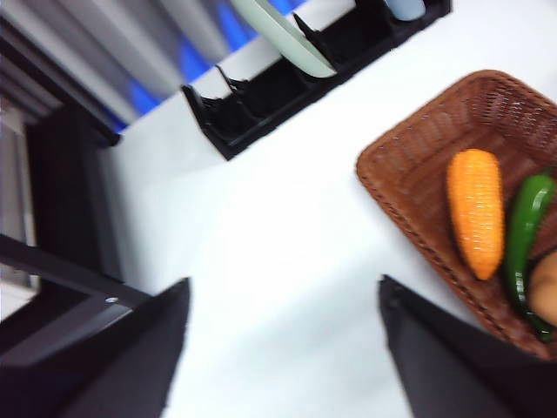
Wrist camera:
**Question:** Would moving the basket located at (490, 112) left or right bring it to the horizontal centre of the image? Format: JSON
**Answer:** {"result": "left"}

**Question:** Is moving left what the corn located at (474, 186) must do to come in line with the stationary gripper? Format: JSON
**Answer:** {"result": true}

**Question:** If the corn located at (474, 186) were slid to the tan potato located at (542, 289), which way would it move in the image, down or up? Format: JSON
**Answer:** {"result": "down"}

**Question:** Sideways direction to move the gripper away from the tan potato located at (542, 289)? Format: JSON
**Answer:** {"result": "left"}

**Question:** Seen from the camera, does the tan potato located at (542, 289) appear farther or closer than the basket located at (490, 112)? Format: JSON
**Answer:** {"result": "closer"}

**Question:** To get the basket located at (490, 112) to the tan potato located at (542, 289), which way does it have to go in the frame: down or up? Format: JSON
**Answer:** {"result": "down"}

